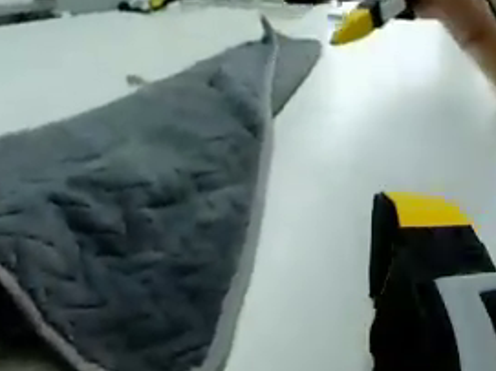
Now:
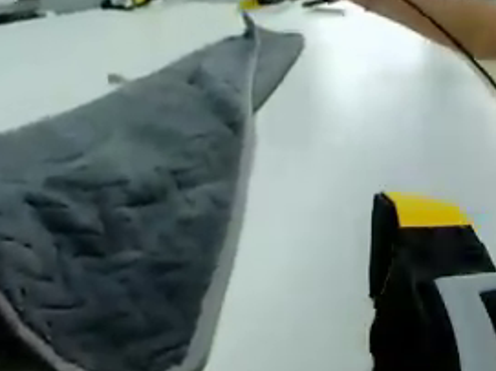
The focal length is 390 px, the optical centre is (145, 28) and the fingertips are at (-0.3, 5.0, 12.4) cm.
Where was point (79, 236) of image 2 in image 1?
[100, 236]
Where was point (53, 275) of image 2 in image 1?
[76, 274]
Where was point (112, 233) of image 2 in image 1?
[134, 233]
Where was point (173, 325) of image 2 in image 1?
[193, 326]
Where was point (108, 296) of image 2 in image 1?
[131, 297]
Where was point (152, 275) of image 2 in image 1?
[174, 276]
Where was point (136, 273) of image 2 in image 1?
[157, 274]
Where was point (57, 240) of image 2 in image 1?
[79, 239]
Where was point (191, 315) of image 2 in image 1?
[211, 316]
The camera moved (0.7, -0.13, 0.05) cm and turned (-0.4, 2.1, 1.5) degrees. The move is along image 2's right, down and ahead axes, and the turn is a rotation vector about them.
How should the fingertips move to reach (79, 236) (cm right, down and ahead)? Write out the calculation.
Same point in image 1: (100, 236)
Lens distortion: too large to triangulate
Depth by eye ≈ 18.6 cm
Right of the camera ≈ -3.5 cm
Down from the camera ≈ 11.2 cm
Offset = (right, down, depth) − fingertips = (-3.5, 11.2, 18.6) − (-0.3, 5.0, 12.4) = (-3.2, 6.2, 6.2) cm
Would the fingertips close on that exact spot? no
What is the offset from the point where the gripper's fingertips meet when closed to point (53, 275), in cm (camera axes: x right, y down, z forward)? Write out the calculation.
Same point in image 1: (76, 274)
Lens distortion: too large to triangulate
Depth by eye ≈ 15.5 cm
Right of the camera ≈ -4.4 cm
Down from the camera ≈ 11.7 cm
Offset = (right, down, depth) − fingertips = (-4.4, 11.7, 15.5) − (-0.3, 5.0, 12.4) = (-4.1, 6.7, 3.1) cm
Would the fingertips close on that exact spot? no
